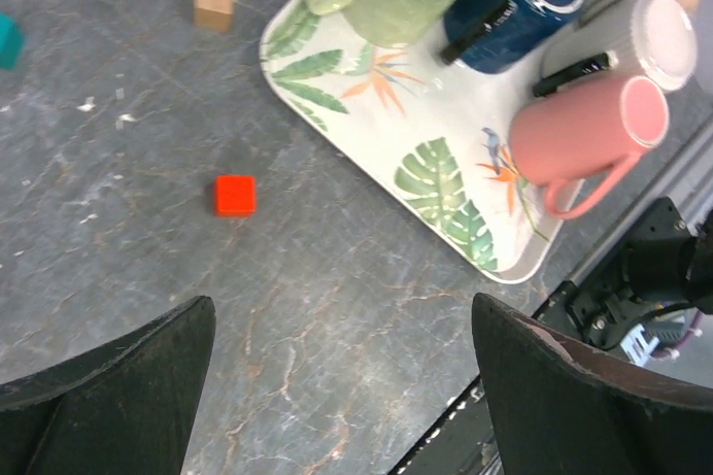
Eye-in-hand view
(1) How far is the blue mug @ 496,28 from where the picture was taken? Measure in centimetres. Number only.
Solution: 36.1
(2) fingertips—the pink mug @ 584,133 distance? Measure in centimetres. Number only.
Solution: 30.4
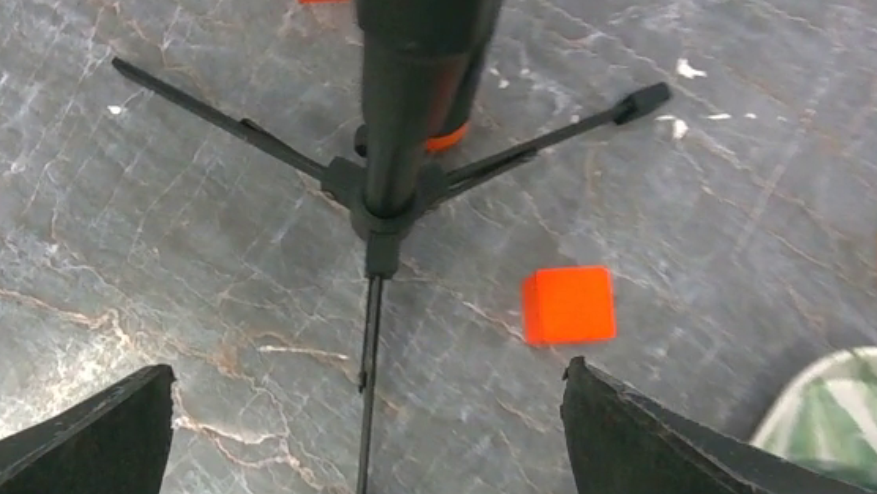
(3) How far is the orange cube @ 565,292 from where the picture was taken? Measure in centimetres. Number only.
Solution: 23.6
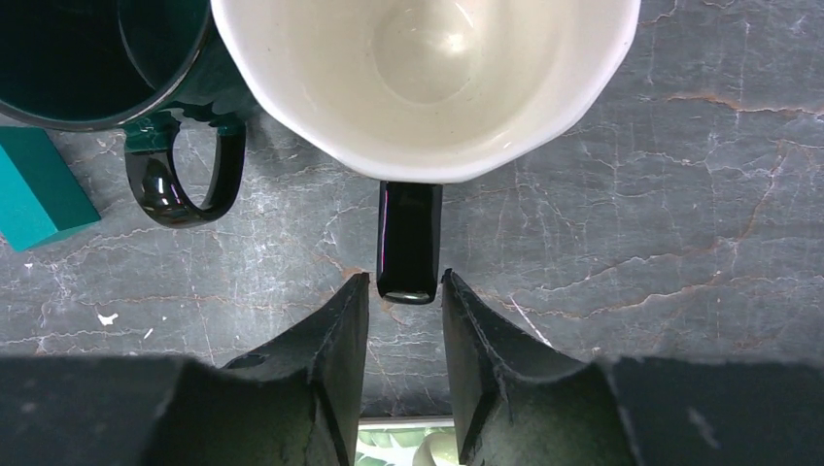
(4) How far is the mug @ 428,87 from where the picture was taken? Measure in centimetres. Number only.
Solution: 17.8
